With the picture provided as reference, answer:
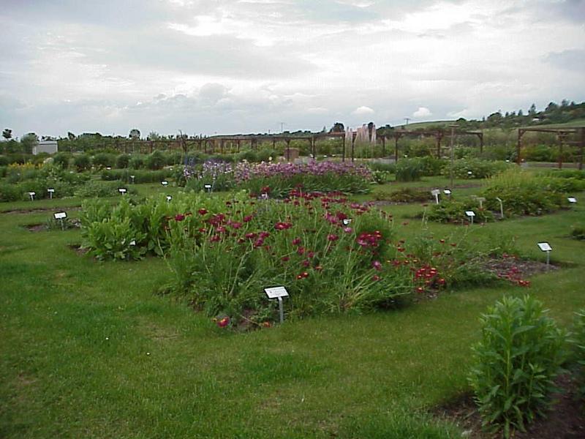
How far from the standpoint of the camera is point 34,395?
3.33 m

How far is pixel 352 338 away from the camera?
13.7 ft

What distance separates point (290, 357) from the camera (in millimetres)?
3795

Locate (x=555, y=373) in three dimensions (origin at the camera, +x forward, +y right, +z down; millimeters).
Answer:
(2818, 1310, 767)

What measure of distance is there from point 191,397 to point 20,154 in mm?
25664

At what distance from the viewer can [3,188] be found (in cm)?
1358

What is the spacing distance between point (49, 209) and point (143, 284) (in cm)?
719

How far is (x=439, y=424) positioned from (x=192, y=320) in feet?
7.52

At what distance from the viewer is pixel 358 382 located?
345 centimetres

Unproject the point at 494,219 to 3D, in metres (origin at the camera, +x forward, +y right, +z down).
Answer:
(9.99, 3.57, -0.01)

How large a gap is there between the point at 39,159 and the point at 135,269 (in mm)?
19880

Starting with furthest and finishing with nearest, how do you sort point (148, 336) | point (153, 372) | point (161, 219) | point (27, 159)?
point (27, 159) > point (161, 219) > point (148, 336) > point (153, 372)

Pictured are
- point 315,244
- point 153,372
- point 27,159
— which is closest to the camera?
point 153,372

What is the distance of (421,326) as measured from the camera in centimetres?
443

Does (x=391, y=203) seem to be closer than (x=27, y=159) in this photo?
Yes

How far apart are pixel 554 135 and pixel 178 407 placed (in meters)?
30.5

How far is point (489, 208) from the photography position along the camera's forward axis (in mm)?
10875

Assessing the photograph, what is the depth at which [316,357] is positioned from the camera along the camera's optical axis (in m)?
3.83

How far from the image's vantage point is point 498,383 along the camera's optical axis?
2850 mm

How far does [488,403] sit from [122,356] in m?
2.41

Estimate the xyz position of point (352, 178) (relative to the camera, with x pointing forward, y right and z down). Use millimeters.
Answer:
(14820, 1562, -1064)

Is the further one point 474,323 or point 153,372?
point 474,323
